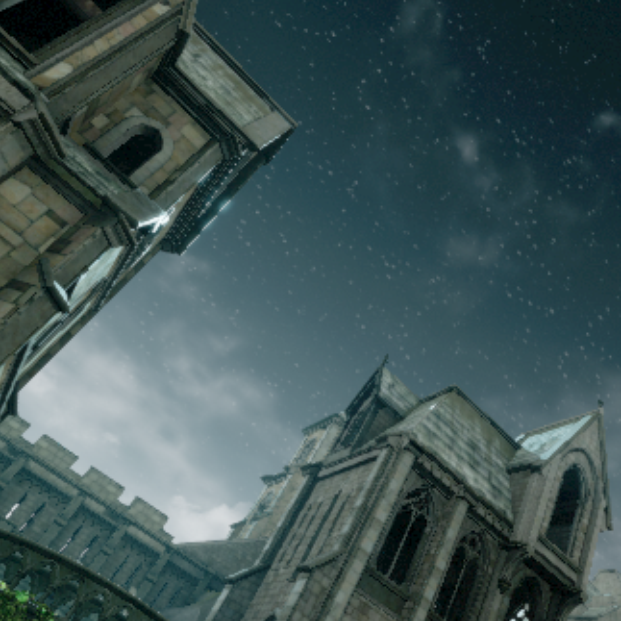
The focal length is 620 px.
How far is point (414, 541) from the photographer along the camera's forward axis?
2967 centimetres

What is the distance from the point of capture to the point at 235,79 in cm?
2263

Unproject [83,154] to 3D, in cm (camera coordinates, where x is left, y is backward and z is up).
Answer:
(502, -1602, 335)

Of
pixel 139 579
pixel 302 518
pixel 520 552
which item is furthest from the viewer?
pixel 139 579

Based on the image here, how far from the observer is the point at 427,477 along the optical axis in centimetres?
2400

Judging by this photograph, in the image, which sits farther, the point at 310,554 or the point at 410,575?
the point at 310,554

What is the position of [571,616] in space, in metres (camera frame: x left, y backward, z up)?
(-25.85, -53.66, -30.24)

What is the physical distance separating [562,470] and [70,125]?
76.9ft

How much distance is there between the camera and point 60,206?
47.0 feet

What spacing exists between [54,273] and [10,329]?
1545 mm

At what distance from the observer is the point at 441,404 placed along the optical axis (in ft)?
92.3

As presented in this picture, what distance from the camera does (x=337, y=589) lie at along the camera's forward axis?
19.6 metres

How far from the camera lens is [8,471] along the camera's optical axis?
3397 cm

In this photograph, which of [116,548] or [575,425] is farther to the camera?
[116,548]

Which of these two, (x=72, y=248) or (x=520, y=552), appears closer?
(x=72, y=248)

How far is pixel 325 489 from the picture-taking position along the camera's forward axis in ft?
89.8

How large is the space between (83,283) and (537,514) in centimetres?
1979

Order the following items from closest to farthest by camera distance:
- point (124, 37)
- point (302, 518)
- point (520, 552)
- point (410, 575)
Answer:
point (124, 37) → point (410, 575) → point (520, 552) → point (302, 518)

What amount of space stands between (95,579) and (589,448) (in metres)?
23.3

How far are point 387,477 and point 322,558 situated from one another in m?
4.06

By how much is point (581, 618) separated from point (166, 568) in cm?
4132

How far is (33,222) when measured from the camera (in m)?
13.9

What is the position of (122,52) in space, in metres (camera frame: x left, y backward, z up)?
(4.06, -16.06, 5.61)
